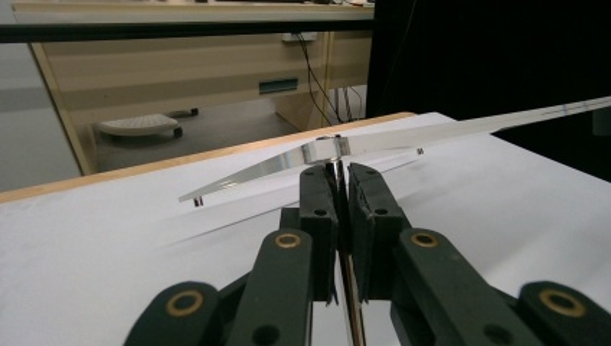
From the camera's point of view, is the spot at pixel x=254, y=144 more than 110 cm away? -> no
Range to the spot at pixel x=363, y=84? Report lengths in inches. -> Roughly 69.9 in.
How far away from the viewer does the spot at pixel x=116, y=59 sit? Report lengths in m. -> Around 1.132 m.
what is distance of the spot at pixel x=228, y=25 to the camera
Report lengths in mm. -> 1073 mm, roughly.
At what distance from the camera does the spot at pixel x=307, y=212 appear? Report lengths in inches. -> Somewhere near 3.1 in.
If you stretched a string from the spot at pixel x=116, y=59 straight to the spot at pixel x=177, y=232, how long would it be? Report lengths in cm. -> My estimate is 110.1 cm.
